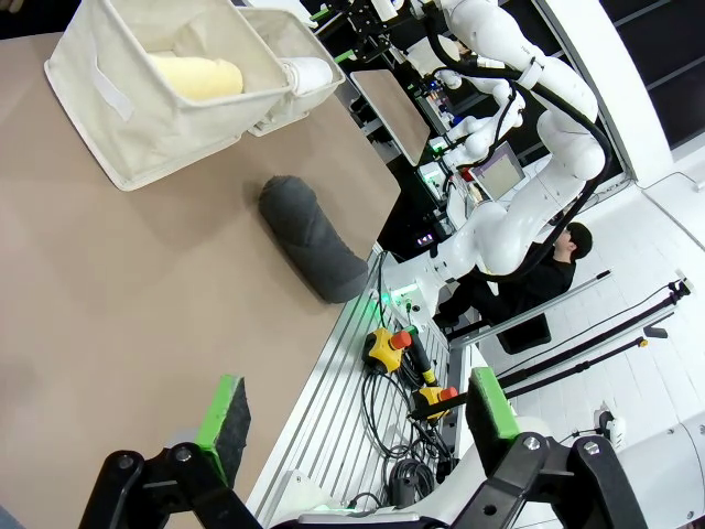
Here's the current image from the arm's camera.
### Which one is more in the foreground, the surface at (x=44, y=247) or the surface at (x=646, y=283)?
surface at (x=44, y=247)

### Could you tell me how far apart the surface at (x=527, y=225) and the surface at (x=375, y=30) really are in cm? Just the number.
55.8

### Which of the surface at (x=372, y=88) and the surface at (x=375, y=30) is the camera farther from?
surface at (x=372, y=88)

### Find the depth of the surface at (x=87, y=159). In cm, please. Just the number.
35.6

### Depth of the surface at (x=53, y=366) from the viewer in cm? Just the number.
25.1

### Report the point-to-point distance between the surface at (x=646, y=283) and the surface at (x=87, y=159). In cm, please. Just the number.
350.0

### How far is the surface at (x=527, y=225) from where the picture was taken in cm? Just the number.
87.9

